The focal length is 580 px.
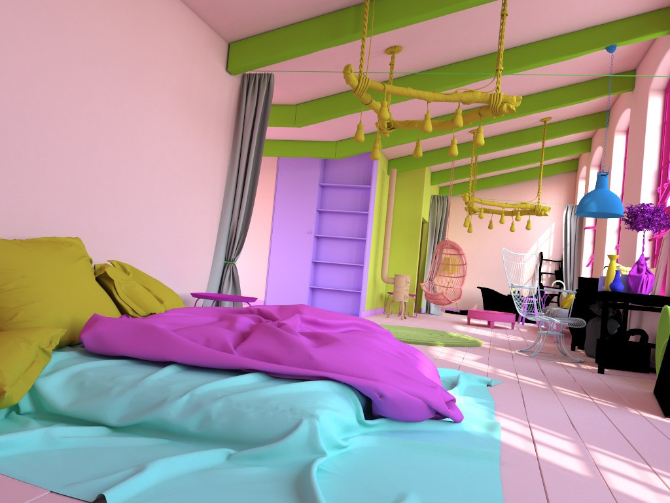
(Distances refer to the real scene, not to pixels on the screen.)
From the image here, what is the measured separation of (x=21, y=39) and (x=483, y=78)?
5.35 metres

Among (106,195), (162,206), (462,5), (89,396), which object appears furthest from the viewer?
(462,5)

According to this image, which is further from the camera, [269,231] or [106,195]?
[269,231]

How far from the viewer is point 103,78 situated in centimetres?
408

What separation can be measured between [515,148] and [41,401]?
11386mm

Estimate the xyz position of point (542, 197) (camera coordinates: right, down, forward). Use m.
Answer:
(5.26, -1.54, 14.73)

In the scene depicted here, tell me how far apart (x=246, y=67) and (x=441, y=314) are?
28.6ft

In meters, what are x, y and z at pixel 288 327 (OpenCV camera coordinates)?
(-0.23, 0.35, 2.93)

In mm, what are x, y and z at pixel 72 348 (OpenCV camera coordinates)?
(-1369, 471, 3023)

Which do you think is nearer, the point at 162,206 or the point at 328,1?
the point at 162,206

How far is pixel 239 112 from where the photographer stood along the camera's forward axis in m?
6.12

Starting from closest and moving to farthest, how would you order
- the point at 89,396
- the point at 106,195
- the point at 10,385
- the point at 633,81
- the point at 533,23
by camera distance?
the point at 10,385
the point at 89,396
the point at 106,195
the point at 533,23
the point at 633,81

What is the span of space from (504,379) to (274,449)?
3.08 m

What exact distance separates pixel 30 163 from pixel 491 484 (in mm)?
3120

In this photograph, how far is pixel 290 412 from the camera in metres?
2.30

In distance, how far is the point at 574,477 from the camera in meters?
2.38

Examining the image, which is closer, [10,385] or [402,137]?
[10,385]

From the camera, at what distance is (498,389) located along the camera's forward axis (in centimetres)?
431

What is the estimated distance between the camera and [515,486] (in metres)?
2.21

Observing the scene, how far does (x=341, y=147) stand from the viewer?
381 inches

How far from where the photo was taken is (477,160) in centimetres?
1279

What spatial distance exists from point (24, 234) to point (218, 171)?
2522mm

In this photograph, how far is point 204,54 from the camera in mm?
5386
